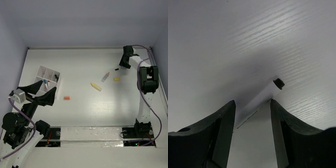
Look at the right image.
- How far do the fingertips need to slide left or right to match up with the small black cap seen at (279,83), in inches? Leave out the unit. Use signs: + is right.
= +1.1
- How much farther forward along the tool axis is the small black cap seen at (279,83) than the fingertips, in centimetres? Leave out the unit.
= 1.6
